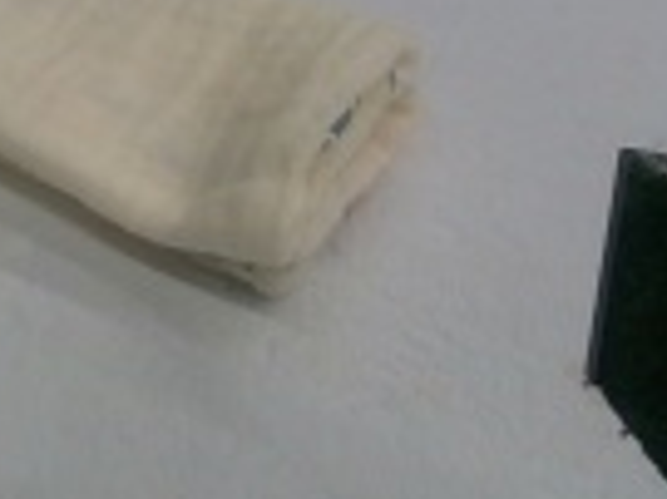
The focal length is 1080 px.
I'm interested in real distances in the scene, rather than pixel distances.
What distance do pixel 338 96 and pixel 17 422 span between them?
0.267 feet

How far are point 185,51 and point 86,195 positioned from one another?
0.135 feet

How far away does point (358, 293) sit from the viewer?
0.693ft

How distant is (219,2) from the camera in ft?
0.750

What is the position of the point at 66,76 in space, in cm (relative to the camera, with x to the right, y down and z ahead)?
(-5.4, -3.5, 21.0)

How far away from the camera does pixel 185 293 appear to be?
0.203 meters

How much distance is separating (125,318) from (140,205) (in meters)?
0.021

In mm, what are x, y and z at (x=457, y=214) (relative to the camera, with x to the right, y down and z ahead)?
(24, -7, 231)

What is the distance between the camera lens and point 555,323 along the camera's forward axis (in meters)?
0.217

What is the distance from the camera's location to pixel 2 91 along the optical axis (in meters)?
0.203

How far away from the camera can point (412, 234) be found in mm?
225

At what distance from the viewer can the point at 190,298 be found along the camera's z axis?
0.664ft

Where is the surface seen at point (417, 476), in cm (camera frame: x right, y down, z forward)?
(1.3, 3.7, 18.8)

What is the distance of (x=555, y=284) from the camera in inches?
8.81

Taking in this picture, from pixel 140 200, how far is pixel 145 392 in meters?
0.035

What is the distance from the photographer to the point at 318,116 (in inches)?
7.69
